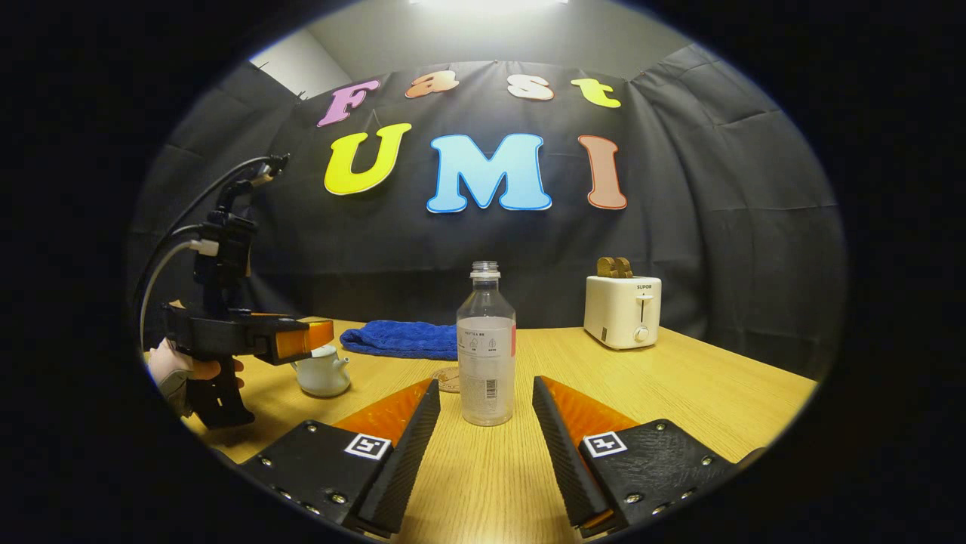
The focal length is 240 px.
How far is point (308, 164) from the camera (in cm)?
70.0
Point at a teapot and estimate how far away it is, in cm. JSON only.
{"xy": [320, 371], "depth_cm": 24.0}
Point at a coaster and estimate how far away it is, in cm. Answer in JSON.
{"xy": [447, 375], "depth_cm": 36.0}
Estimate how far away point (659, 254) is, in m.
0.615
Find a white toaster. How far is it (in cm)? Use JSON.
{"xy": [622, 304], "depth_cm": 41.0}
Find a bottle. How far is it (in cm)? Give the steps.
Location: (484, 314)
Edges: (457, 343), (515, 343)
Size in pixels = 515 − 457 = 58 px
Physical size ≈ 5.3 cm
Depth = focal length × physical size / size in pixels = 240 × 5.3 / 58 = 21.9 cm
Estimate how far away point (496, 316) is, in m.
0.210
